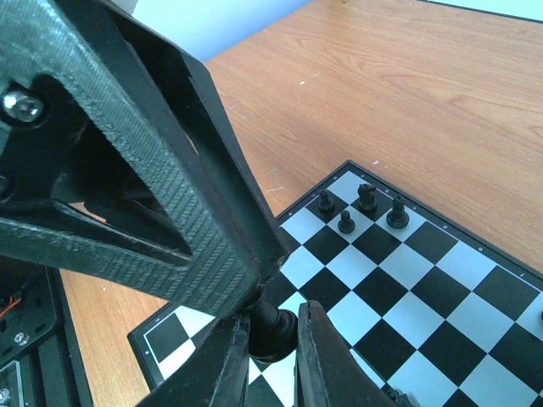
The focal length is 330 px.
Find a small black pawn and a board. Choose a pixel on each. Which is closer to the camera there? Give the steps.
Small black pawn: pixel (327, 205), depth ≈ 32.9 cm
Board: pixel (434, 311), depth ≈ 24.7 cm
Comparison: 24.7 < 32.9
Closer: board
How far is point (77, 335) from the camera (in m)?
0.327
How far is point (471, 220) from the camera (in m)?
0.303
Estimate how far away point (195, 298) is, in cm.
7.8
